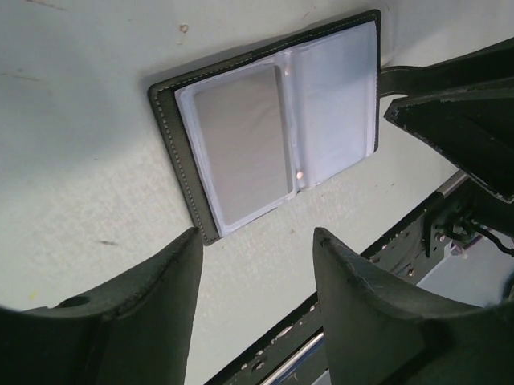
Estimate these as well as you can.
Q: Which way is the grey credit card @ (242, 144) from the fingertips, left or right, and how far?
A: Left: 9 millimeters.
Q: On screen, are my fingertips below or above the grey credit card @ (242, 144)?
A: Below.
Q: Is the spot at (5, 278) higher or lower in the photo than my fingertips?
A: Lower.
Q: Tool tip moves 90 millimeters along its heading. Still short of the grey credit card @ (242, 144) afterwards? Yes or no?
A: No.
